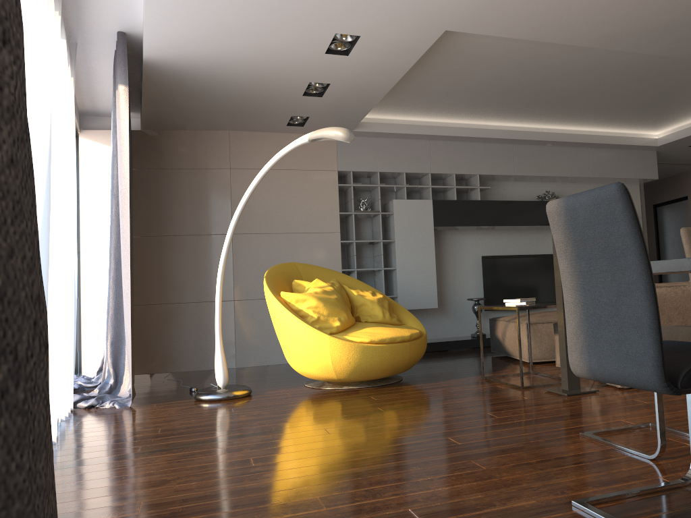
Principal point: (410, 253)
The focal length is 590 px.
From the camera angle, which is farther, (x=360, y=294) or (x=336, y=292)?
(x=360, y=294)

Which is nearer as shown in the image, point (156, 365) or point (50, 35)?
point (50, 35)

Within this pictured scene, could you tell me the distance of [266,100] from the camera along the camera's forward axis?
5.39 metres

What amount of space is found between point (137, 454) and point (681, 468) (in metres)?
2.35

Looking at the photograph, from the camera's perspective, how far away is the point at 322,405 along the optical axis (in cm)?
380

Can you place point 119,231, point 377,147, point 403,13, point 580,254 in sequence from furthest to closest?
point 377,147, point 119,231, point 403,13, point 580,254

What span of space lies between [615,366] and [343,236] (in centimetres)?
553

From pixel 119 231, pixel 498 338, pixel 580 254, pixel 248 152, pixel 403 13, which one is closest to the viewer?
pixel 580 254

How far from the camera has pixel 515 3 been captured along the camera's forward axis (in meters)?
3.78

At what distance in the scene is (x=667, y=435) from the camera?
2.67m

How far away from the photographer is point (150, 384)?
5226mm

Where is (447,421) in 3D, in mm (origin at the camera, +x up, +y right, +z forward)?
(-898, 196, 3170)

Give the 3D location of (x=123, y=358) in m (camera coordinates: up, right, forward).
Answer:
(-0.79, -2.15, 4.44)

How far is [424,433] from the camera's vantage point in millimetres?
2924

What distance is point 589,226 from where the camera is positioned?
170 centimetres

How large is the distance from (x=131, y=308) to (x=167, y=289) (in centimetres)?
172

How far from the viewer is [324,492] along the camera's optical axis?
2121 mm

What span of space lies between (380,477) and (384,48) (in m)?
3.18

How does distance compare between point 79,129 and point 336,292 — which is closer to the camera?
point 336,292

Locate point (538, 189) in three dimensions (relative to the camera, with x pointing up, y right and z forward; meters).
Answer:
(0.86, 1.73, 8.01)

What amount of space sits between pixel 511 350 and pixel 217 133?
3.76 meters

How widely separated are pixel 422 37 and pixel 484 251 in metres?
3.86

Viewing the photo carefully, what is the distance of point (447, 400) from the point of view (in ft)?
12.3
